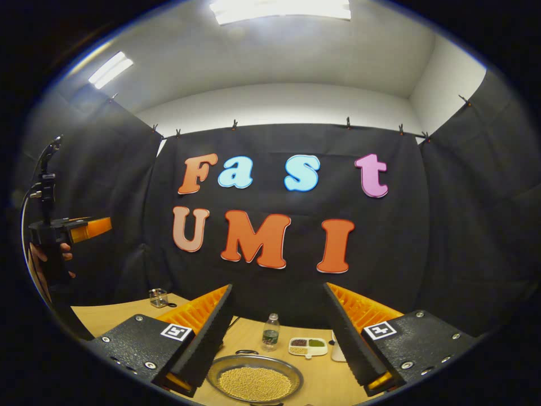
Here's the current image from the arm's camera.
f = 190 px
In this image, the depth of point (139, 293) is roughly 83 centimetres.
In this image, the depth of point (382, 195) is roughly 68 centimetres.
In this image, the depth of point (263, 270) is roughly 79 centimetres.
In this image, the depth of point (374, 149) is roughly 72 centimetres.
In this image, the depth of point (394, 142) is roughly 70 centimetres.
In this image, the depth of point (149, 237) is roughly 93 centimetres.
